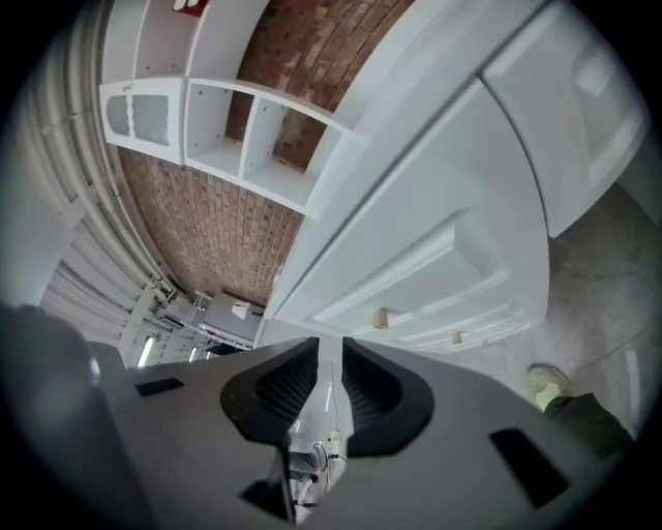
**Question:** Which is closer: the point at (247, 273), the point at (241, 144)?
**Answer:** the point at (241, 144)

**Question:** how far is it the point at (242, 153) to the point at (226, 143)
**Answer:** 0.300 metres

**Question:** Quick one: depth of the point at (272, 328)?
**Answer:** 0.832 metres

